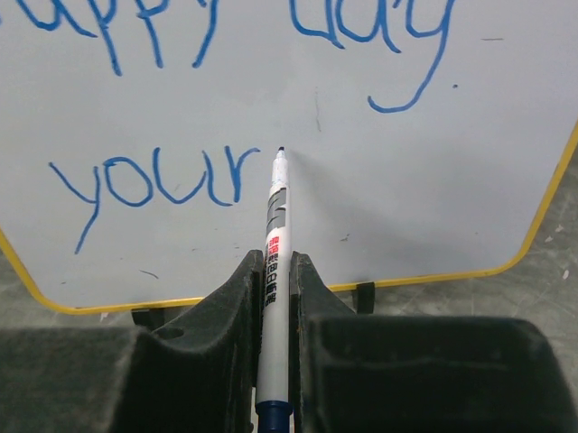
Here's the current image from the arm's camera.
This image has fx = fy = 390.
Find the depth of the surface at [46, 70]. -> I'd say 18.2 centimetres.
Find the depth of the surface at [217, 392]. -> I'd say 6.2 centimetres.
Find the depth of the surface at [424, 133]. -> I'd say 21.7 centimetres.
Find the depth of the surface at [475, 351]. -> I'd say 3.3 centimetres.
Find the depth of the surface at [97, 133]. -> I'd say 20.3 centimetres.
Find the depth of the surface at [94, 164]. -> I'd say 21.2 centimetres.
